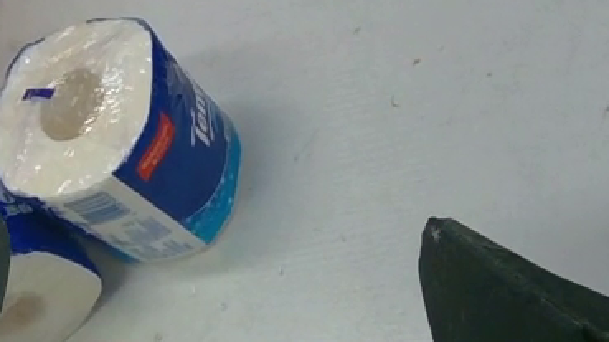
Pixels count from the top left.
The estimate for the length of the roll at <116, 141> is 14.5 cm.
